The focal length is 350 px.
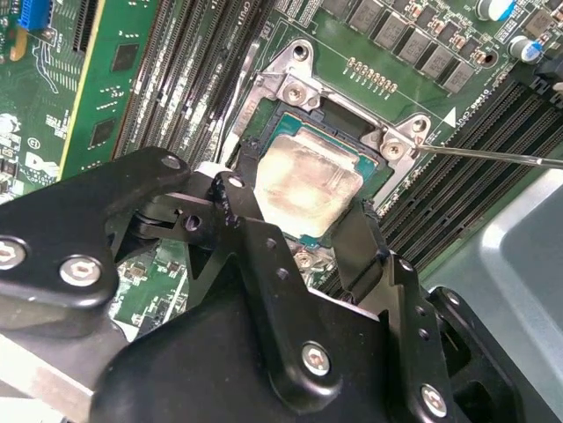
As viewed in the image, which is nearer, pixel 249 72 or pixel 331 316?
pixel 331 316

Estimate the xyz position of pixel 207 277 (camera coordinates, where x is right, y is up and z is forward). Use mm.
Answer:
(-21, -19, 100)

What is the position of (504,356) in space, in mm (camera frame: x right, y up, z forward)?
(62, -40, 95)

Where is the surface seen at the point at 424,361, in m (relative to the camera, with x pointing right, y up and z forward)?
(0.031, -0.033, 0.075)

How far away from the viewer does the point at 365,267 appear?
12.4cm

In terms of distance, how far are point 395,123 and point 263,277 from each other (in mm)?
96

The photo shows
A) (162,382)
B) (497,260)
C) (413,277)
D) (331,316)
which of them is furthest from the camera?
(497,260)

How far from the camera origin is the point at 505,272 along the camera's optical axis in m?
0.153

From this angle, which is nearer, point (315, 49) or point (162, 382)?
point (162, 382)

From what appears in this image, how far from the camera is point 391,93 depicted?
13.4 centimetres

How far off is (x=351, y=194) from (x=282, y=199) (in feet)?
0.098

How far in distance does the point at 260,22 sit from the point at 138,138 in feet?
0.221

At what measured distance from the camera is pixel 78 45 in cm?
12.3

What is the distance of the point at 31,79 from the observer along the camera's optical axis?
135 millimetres

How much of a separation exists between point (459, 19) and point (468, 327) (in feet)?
0.334

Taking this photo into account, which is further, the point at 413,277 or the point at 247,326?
the point at 413,277

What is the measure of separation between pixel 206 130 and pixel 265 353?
10.2cm

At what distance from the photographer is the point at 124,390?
0.162ft

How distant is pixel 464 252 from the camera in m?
0.175

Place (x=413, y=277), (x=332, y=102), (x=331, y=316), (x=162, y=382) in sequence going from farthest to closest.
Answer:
1. (x=332, y=102)
2. (x=413, y=277)
3. (x=331, y=316)
4. (x=162, y=382)

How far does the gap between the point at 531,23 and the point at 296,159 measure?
0.094 metres

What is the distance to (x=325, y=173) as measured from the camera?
145 millimetres

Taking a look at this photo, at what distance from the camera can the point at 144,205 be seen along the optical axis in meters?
0.094
